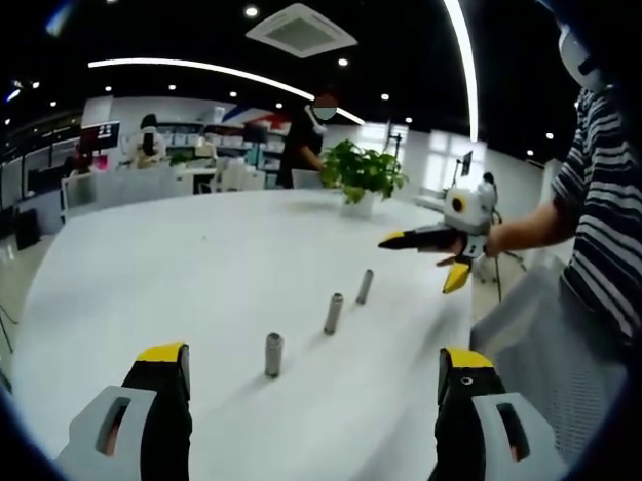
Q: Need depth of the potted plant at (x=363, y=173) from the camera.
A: About 0.860 m.
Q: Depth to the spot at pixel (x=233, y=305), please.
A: About 0.283 m.
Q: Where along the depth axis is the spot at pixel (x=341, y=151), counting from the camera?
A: About 0.886 m.
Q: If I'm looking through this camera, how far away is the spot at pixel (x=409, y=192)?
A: About 4.441 m.
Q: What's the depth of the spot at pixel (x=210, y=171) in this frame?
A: About 2.560 m.
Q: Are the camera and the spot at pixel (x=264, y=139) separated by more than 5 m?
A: No.
